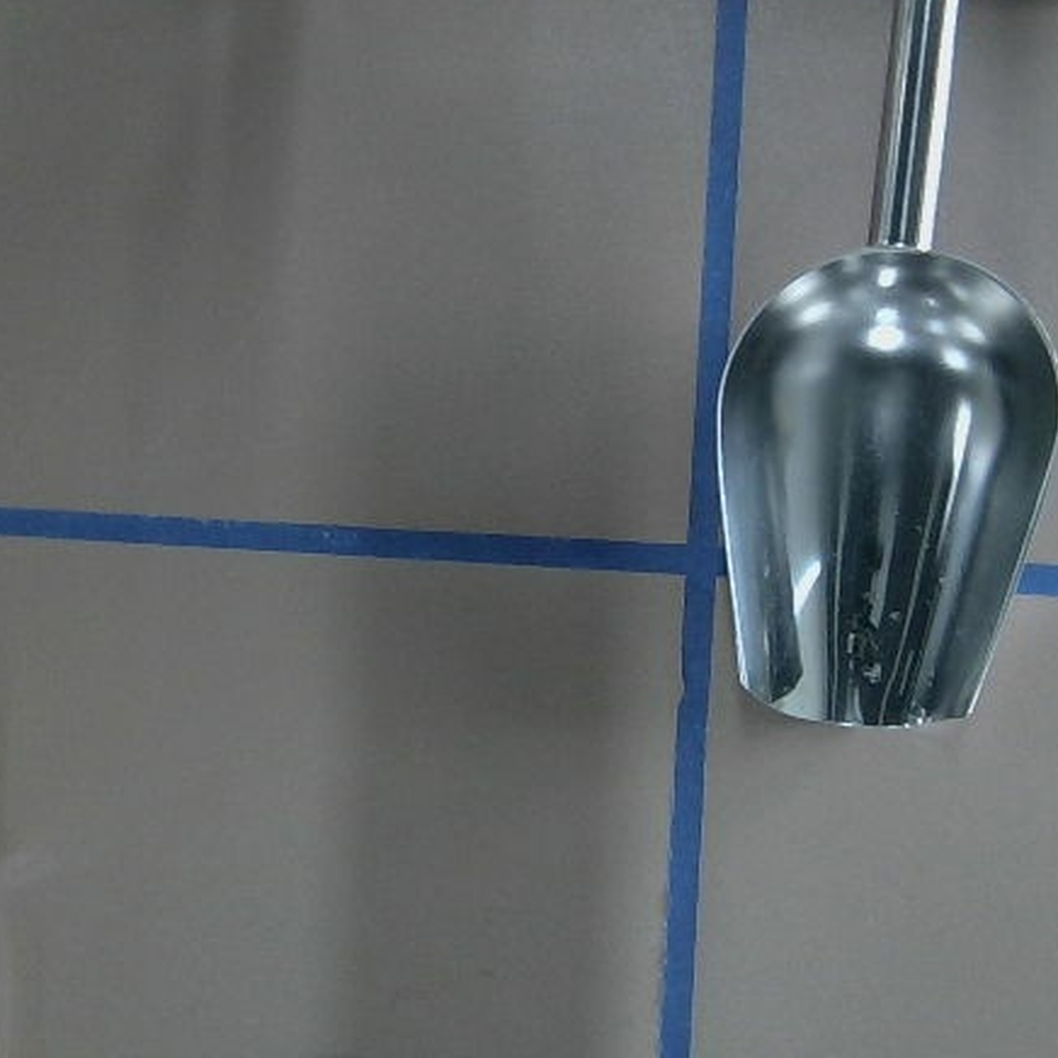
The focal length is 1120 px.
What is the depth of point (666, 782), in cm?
36.7
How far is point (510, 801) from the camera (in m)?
0.372
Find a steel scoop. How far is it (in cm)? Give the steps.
Pixel: (889, 479)
Edge pixels: (784, 288), (1053, 355)
Span in the image = √((1053 - 784)² + (355 - 288)²) = 277 px
True span ≈ 7.7 cm
Depth = focal length · true span / span in the image = 1120 · 7.7 / 277 = 31.1 cm
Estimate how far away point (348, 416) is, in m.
0.383
